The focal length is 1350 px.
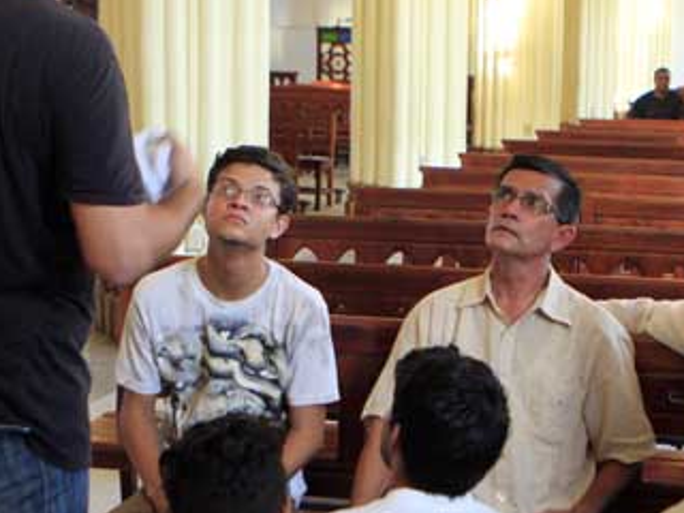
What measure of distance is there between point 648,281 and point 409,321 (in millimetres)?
1557

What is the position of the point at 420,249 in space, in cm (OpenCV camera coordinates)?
(37, -4, 639)

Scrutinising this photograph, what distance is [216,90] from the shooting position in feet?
22.9

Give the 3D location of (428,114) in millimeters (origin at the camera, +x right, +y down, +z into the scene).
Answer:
(776, -1276, 12070)

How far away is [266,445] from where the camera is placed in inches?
85.9

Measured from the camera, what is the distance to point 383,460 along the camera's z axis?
321cm

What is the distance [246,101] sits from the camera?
7.07 m

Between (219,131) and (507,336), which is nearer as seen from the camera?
(507,336)

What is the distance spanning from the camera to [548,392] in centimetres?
324

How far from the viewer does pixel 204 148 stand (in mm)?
7001

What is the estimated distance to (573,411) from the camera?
3.25m

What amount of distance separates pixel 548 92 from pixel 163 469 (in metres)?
15.2

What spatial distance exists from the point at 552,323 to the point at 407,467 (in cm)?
111

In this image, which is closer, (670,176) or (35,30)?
(35,30)

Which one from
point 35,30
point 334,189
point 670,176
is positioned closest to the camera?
point 35,30

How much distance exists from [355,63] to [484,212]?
15.2 feet

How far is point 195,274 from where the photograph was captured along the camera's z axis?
133 inches

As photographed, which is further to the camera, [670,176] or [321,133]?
[321,133]

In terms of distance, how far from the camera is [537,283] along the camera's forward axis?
3333mm

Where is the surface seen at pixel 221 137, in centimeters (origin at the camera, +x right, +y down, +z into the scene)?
(-62, -61, 702)

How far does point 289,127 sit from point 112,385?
10822 mm

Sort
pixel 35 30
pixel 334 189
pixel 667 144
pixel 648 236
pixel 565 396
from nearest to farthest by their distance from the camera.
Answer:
pixel 35 30 → pixel 565 396 → pixel 648 236 → pixel 667 144 → pixel 334 189

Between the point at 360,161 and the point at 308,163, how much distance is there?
3332mm
